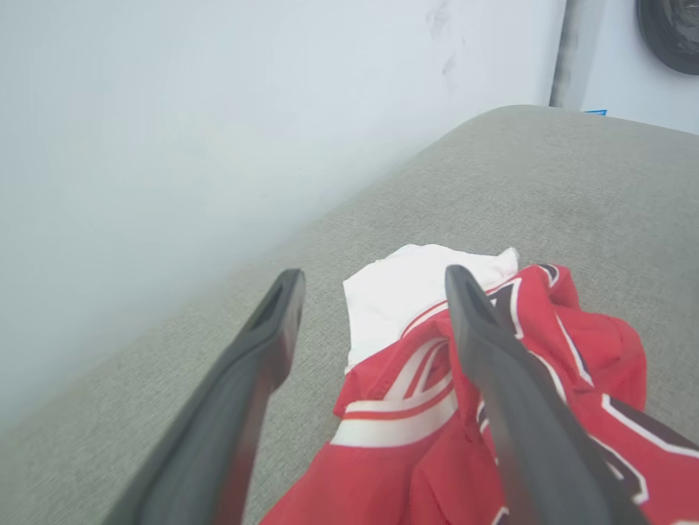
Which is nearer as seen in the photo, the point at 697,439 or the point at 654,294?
the point at 697,439

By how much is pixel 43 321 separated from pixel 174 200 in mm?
196

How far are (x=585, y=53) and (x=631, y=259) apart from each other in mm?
784

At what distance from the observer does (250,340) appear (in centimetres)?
8.2

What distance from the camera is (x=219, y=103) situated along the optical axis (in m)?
0.426

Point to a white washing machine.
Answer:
[690,65]

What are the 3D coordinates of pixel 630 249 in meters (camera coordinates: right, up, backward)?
(0.246, 0.011, -0.281)

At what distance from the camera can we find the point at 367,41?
0.491 metres

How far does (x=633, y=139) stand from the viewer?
421 mm

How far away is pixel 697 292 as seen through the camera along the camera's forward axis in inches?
9.37

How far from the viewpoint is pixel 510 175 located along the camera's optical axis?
0.405m

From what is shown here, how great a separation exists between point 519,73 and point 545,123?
0.985 feet

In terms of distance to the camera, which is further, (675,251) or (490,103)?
(490,103)

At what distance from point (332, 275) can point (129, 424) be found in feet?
0.595

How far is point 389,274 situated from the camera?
29.9 centimetres

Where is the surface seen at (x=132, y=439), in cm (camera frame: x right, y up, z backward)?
(-14.1, -11.5, -24.6)

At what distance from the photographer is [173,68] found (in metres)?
0.386

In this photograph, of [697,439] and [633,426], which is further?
[697,439]
